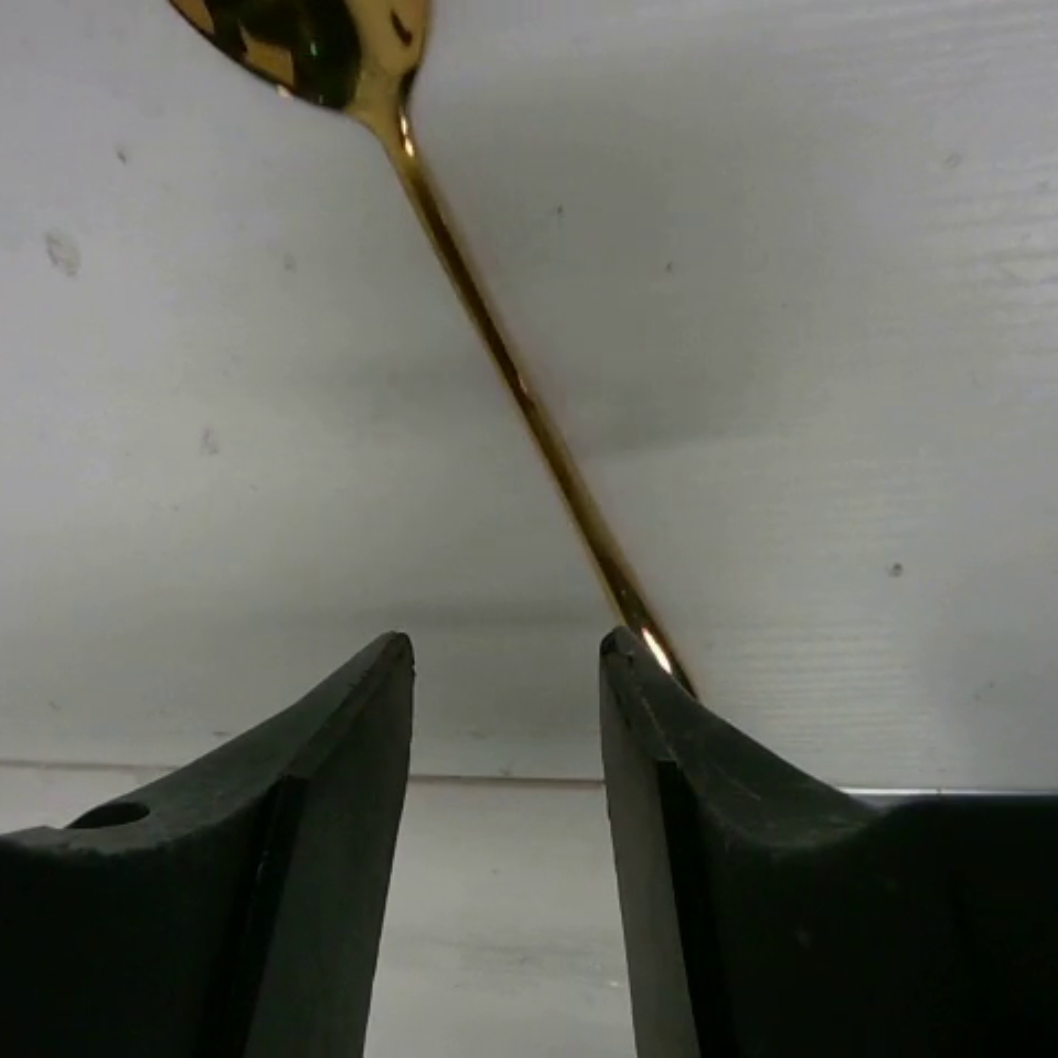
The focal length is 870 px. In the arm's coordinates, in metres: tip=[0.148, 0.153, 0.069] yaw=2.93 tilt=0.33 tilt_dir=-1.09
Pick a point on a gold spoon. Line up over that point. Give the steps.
Gold spoon: at (486, 331)
Going straight down, the gripper lands at: (557, 498)
Offset right in the picture ~ -0.013 m
Offset up in the picture ~ 0.037 m
Picture right, in the arm's axes = (cos(yaw), sin(yaw)) = (cos(2.93), sin(2.93)) = (-0.978, 0.210)
Picture up, in the arm's axes = (-sin(yaw), cos(yaw)) = (-0.210, -0.978)
Move = offset right * picture right + offset up * picture up = -0.013 * (-0.978, 0.210) + 0.037 * (-0.210, -0.978) = (0.005, -0.039) m
Target = tip + move = (0.148, 0.153) + (0.005, -0.039) = (0.153, 0.114) m
Distance to move = sqrt(0.005**2 + (-0.039)**2) = 0.039 m
Lined up before the move (within 0.02 m)? 0.039 >= 0.02, so no
